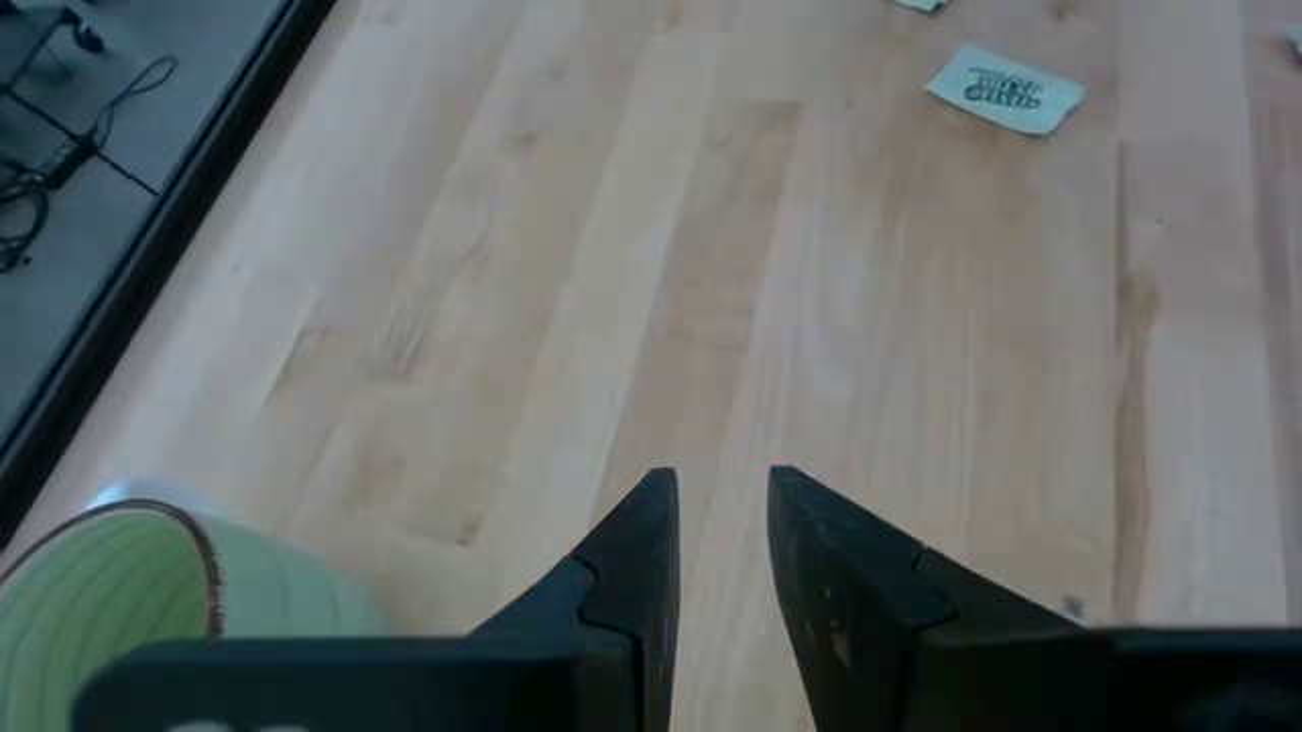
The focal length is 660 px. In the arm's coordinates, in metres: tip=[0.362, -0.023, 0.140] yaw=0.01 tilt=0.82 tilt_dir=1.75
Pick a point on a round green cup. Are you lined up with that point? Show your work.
Round green cup: pixel (147, 572)
Going straight down, the gripper lands at: (758, 600)
Error right in the image ≈ -0.198 m
Error up in the image ≈ 0.005 m
Image right, in the arm's axes = (cos(yaw), sin(yaw)) = (cos(0.01), sin(0.01)) = (1.000, 0.010)
Image up, in the arm's axes = (-sin(yaw), cos(yaw)) = (-0.010, 1.000)
Move = error right × image right + error up × image up = -0.198 × (1.000, 0.010) + 0.005 × (-0.010, 1.000) = (-0.198, 0.003) m
Goal = tip + move = (0.362, -0.023) + (-0.198, 0.003) = (0.164, -0.020) m
Distance to move = √((-0.198)² + 0.003²) = 0.198 m
Lined up (within 0.02 m)? 0.198 ≥ 0.02, so no
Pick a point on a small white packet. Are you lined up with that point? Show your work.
Small white packet: pixel (1014, 94)
Going straight down, the gripper lands at: (758, 600)
Error right in the image ≈ 0.134 m
Error up in the image ≈ 0.220 m
Image right, in the arm's axes = (cos(yaw), sin(yaw)) = (cos(0.01), sin(0.01)) = (1.000, 0.010)
Image up, in the arm's axes = (-sin(yaw), cos(yaw)) = (-0.010, 1.000)
Move = error right × image right + error up × image up = 0.134 × (1.000, 0.010) + 0.220 × (-0.010, 1.000) = (0.132, 0.221) m
Goal = tip + move = (0.362, -0.023) + (0.132, 0.221) = (0.494, 0.198) m
Distance to move = √(0.132² + 0.221²) = 0.257 m
Lined up (within 0.02 m)? 0.257 ≥ 0.02, so no
